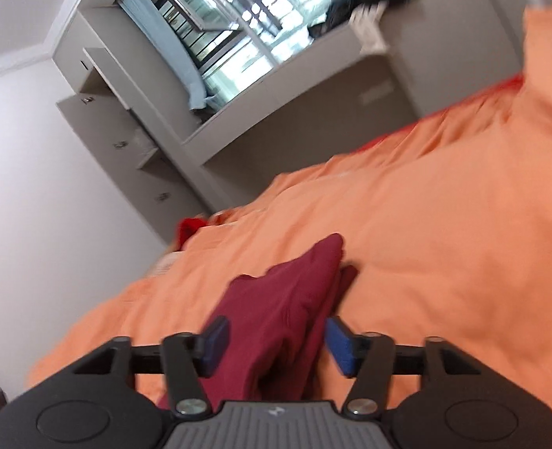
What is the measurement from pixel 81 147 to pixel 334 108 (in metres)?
1.91

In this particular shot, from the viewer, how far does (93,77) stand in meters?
1.81

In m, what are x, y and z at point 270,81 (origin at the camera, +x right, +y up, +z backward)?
(-0.034, 0.816, -1.517)

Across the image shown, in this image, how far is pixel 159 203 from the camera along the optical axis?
2.22 metres

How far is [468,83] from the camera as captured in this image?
3.819 ft

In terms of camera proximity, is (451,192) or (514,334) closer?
(514,334)

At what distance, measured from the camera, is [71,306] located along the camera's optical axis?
4.750 feet

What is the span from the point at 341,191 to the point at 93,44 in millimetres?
2271

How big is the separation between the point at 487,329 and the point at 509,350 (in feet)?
0.08

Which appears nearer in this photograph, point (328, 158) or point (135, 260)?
point (135, 260)

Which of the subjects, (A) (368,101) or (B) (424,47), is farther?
(A) (368,101)

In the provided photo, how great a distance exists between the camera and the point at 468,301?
0.17m

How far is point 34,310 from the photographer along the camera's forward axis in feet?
4.04

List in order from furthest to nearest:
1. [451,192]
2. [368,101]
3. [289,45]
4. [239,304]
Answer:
[289,45]
[368,101]
[239,304]
[451,192]

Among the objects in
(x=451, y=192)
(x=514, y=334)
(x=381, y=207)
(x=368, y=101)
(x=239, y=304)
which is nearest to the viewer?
(x=514, y=334)

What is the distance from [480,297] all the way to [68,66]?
9.332ft

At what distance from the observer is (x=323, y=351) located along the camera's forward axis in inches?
8.84

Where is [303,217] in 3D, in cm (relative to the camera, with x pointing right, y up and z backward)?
(5.0, 1.3, -52.7)

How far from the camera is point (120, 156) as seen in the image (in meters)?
2.05

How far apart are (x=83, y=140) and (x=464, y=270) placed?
240.3 cm

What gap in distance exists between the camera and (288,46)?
2.19 m

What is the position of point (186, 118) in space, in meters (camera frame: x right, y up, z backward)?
(-0.660, 0.796, -1.990)

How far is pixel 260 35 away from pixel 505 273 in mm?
2561
